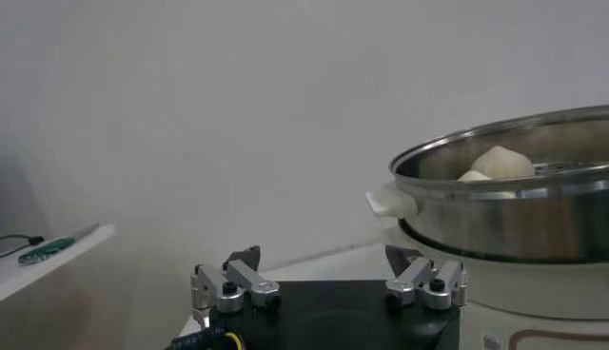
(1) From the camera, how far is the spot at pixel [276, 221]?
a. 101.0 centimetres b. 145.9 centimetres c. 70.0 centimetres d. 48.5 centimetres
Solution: c. 70.0 centimetres
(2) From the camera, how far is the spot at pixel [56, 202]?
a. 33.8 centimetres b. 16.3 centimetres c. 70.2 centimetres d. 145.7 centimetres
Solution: c. 70.2 centimetres
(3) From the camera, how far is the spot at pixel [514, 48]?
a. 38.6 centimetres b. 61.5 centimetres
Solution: b. 61.5 centimetres
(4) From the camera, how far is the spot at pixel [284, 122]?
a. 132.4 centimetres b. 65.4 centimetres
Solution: b. 65.4 centimetres
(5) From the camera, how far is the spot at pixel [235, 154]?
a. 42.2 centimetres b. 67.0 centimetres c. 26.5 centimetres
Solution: b. 67.0 centimetres
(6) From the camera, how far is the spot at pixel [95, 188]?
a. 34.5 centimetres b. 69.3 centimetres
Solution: b. 69.3 centimetres
